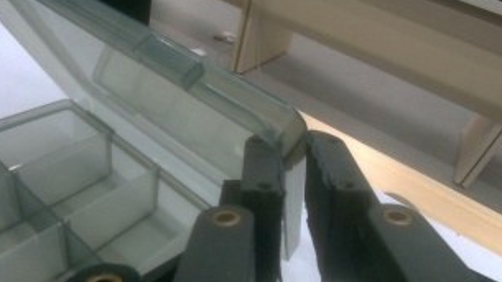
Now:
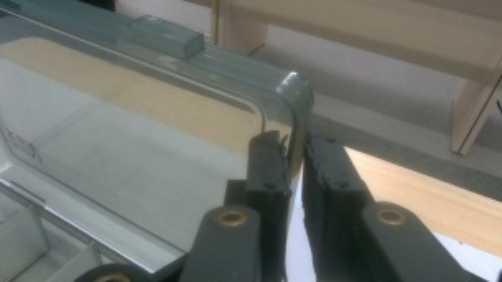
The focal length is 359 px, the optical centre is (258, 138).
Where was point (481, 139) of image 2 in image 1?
[484, 175]
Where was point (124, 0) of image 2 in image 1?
out of view
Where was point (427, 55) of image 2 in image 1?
[443, 85]
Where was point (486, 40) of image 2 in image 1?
out of view
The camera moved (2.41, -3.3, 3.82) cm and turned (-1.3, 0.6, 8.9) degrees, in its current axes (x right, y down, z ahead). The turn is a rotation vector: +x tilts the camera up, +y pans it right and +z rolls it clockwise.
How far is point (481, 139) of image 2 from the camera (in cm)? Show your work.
Same point in image 1: (484, 175)
Lens distortion: small
With the camera's turn undone = (484, 175) rotated by (1.3, -0.6, -8.9) degrees = (481, 132)
Shift in y = 132 - 139 = -7 px, too small to triangulate
Estimated depth: about 166.5 cm
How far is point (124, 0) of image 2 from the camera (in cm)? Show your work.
Same point in image 1: out of view, so can't triangulate
Estimated depth: about 262.8 cm
